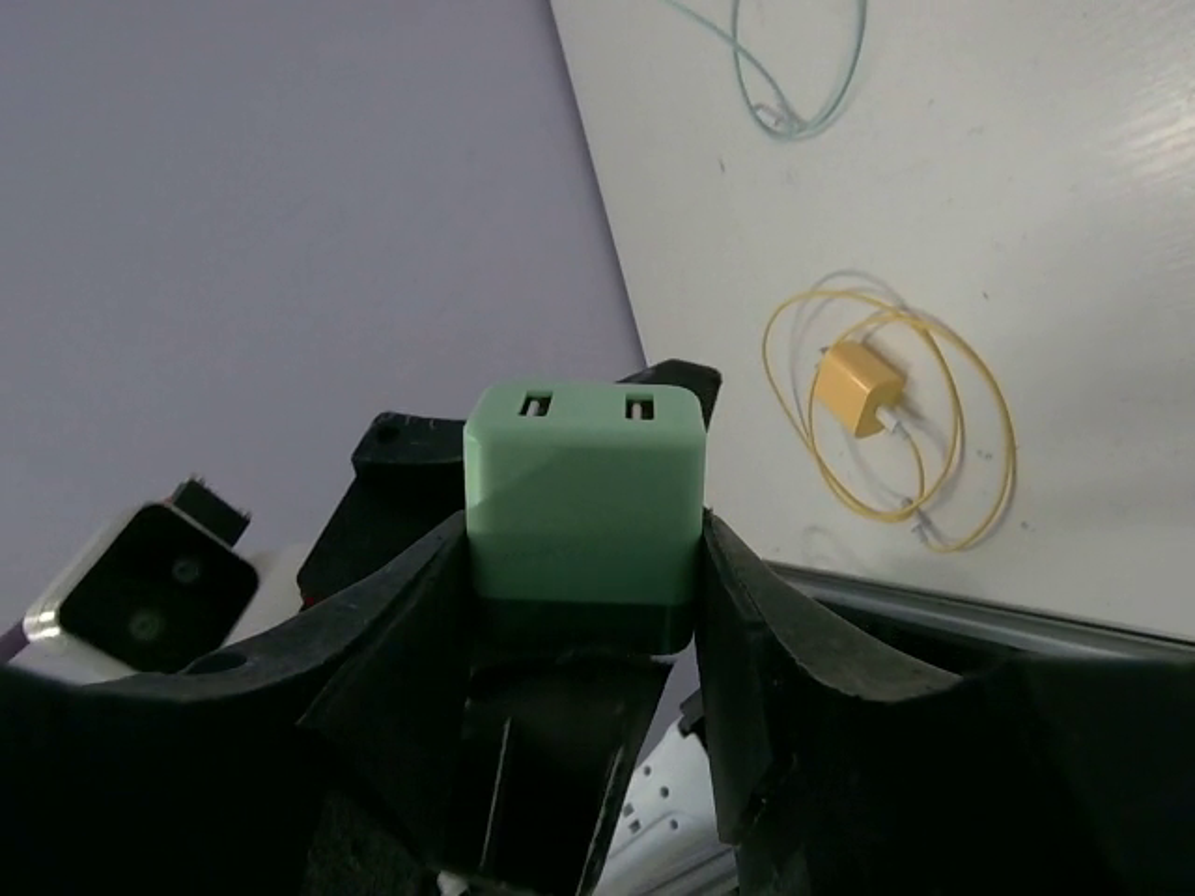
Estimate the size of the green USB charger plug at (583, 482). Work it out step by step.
Physical span: about 4.6 cm
Edge pixels: (578, 642), (587, 383)
Span in pixels = sqrt((587 - 578)^2 + (642 - 383)^2) = 259 px
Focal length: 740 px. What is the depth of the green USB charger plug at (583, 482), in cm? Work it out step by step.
Depth = focal length * physical span / span in pixels = 740 * 4.6 / 259 = 13.1 cm
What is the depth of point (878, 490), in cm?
47.1
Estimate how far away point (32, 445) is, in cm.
58.0
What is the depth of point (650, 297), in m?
0.70
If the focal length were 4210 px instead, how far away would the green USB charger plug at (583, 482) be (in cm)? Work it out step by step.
Depth = focal length * physical span / span in pixels = 4210 * 4.6 / 259 = 74.8 cm
